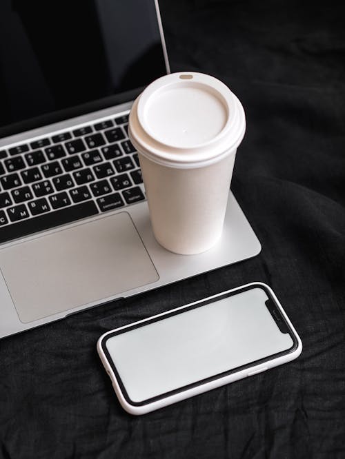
The phone case seen at 201,385 has a width of 67 mm.
The width of the white plastic lid seen at 187,120 is 80 mm.
The span of the keyboard key seen at 110,202 along its longest direction is 21 mm.
The white smartphone seen at 198,347 measures 68 mm across.
Physically, the white smartphone seen at 198,347 is about 145 mm in length.
Looking through the camera, the phone case seen at 201,385 is about 725 mm away.
The depth of the white smartphone seen at 198,347 is 741 mm.
